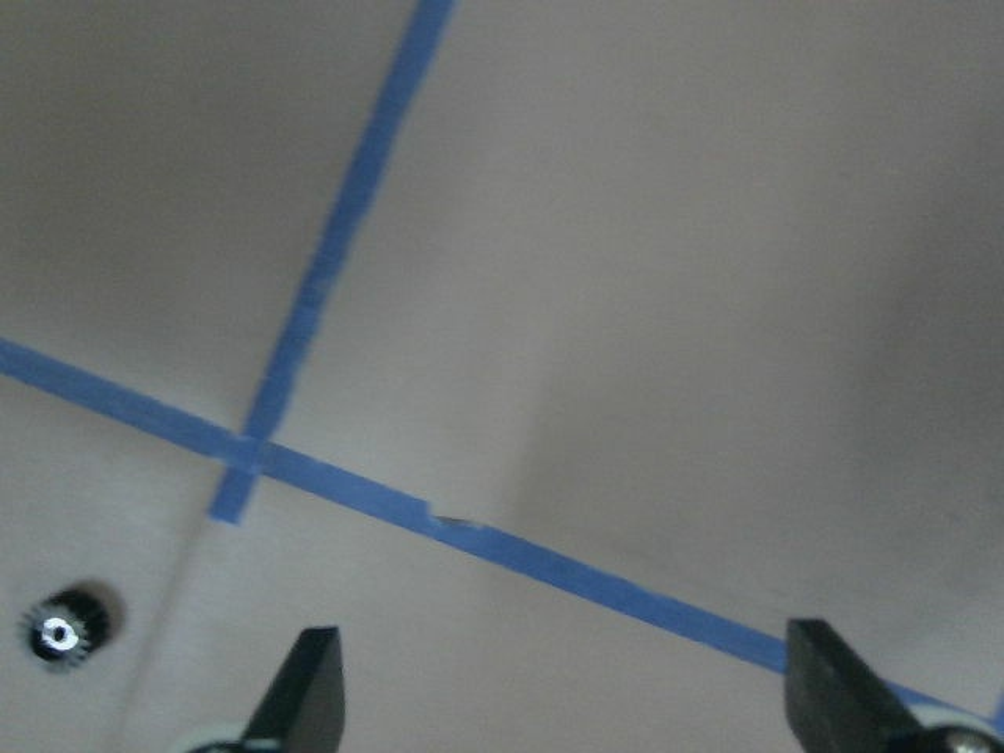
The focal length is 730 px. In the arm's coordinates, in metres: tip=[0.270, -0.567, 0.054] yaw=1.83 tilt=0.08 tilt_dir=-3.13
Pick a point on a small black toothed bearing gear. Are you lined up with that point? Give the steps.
Small black toothed bearing gear: pixel (65, 628)
Where the gripper would land: (542, 564)
Error right in the image ≈ -0.142 m
Error up in the image ≈ -0.016 m
Image right, in the arm's axes = (cos(yaw), sin(yaw)) = (cos(1.83), sin(1.83)) = (-0.256, 0.967)
Image up, in the arm's axes = (-sin(yaw), cos(yaw)) = (-0.967, -0.256)
Move = error right * image right + error up * image up = -0.142 * (-0.256, 0.967) + (-0.016) * (-0.967, -0.256) = (0.052, -0.133) m
Goal = tip + move = (0.270, -0.567) + (0.052, -0.133) = (0.322, -0.700) m
Length of the move = sqrt(0.052^2 + (-0.133)^2) = 0.143 m
Lined up (within 0.02 m)? 0.143 >= 0.02, so no
